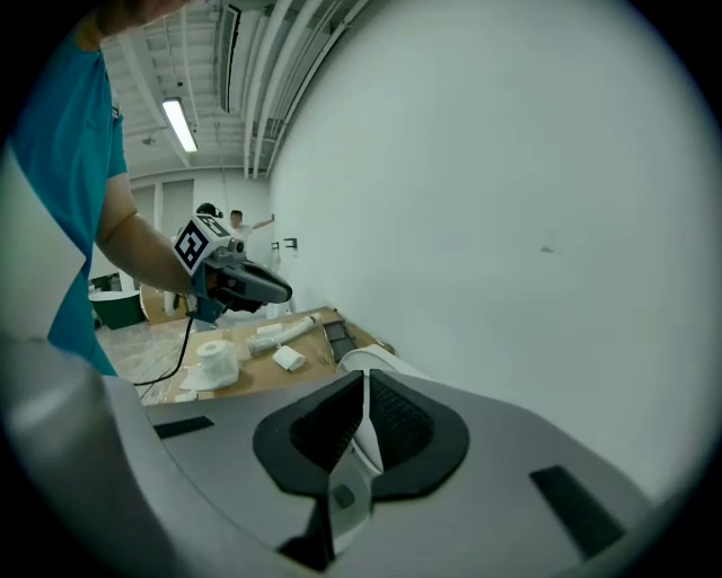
By my estimate, point (482, 211) is 12.7 inches from the camera.
The z-distance from the camera to point (281, 235) is 87.4 inches.
Looking at point (372, 342) and point (494, 230), the one further back is point (372, 342).
Point (318, 353) lies at roughly 24.4 inches from the camera.
The scene depth at point (448, 304) is 16.8 inches.
Measured from the camera, point (251, 291) is 8.5 inches away.
